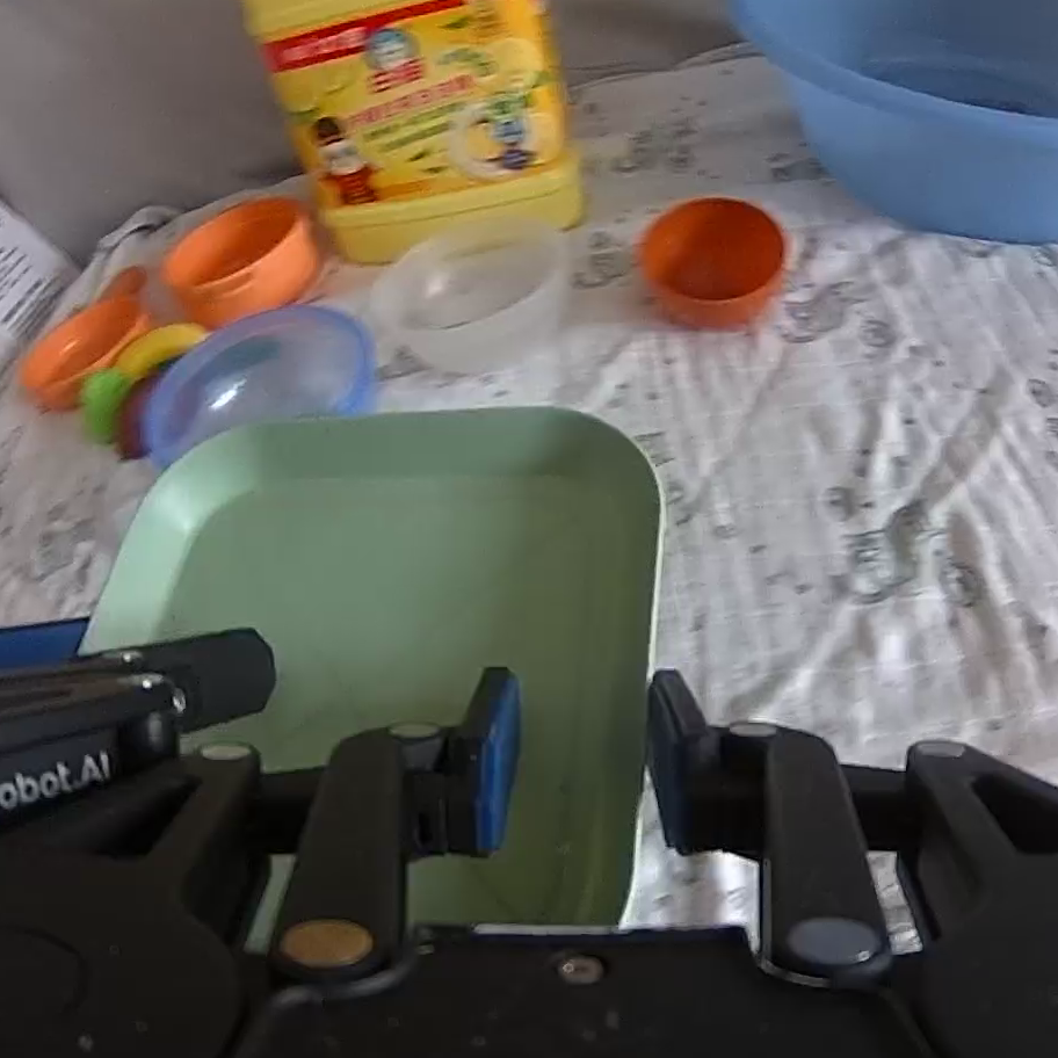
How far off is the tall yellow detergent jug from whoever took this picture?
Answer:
375mm.
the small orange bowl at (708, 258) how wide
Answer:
65mm.
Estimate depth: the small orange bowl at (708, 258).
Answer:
390mm.
